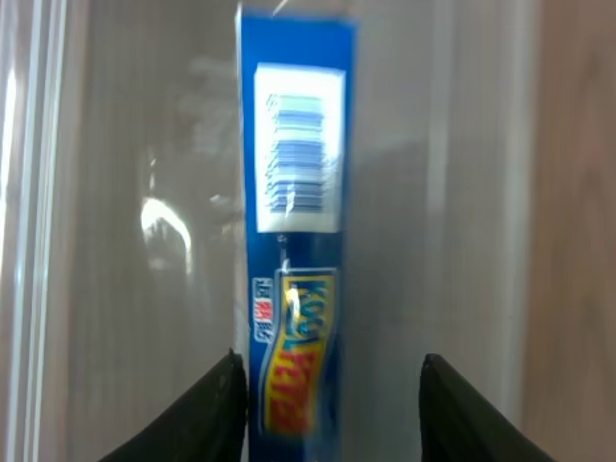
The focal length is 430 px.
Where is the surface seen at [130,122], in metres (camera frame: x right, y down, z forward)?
(-0.069, -0.042, 0.172)

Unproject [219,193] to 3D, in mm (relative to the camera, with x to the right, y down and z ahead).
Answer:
(-38, -16, 189)

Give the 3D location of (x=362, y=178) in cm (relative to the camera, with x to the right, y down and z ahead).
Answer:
(2.9, -2.8, 22.4)

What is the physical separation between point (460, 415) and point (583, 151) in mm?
325

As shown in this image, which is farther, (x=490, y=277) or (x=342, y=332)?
(x=490, y=277)

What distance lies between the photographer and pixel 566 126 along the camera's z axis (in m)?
0.304

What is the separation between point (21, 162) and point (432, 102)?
20.1cm

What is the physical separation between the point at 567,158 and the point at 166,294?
0.292m

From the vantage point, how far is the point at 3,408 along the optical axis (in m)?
0.156

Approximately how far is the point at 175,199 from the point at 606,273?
1.116ft

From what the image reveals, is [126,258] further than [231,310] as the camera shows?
No

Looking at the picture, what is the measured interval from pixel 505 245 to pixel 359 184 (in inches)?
4.82

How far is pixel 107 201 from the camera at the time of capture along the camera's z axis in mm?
169

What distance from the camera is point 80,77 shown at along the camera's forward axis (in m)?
0.163

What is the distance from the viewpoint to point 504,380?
11.11 inches

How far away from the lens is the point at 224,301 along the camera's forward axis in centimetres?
19.1

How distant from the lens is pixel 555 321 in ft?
1.005

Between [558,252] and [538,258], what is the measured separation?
2.4cm

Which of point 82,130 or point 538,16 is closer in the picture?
point 82,130

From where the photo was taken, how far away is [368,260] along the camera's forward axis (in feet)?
0.746

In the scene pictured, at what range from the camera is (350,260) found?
0.729 feet

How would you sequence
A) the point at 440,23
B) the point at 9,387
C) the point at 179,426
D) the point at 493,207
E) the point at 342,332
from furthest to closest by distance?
the point at 493,207, the point at 440,23, the point at 342,332, the point at 9,387, the point at 179,426

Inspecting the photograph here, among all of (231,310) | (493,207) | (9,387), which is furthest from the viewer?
(493,207)
